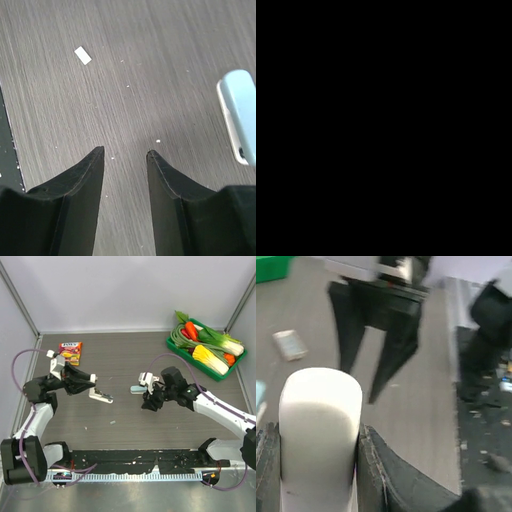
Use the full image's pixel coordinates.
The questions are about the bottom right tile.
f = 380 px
Need depth of the point at (328, 425) from the camera.
(A) 0.06 m
(B) 0.26 m
(C) 0.12 m
(D) 0.03 m
C

Depth to the point at (305, 446), please.
(A) 0.08 m
(B) 0.13 m
B

What distance separates the point at (314, 444) from the camera?
(A) 0.20 m
(B) 0.30 m
(C) 0.13 m
(D) 0.45 m
C

camera to the point at (502, 379) distance pls
(A) 0.68 m
(B) 0.32 m
A

What distance separates the point at (320, 370) from the camera?
(A) 0.13 m
(B) 0.60 m
(C) 1.29 m
(D) 0.28 m
A

how far away is the point at (356, 276) from the camera in this shot
(A) 0.28 m
(B) 0.57 m
A

Estimate, in the real 3D scene, the distance from the point at (502, 379) to the point at (314, 444).
(A) 3.62 m
(B) 0.59 m
(C) 1.98 m
(D) 1.09 m
B

In three-dimensional space, how far apart are the point at (356, 276) and the point at (328, 425)?
(A) 0.69 m
(B) 0.18 m
(C) 0.35 m
(D) 1.35 m
B

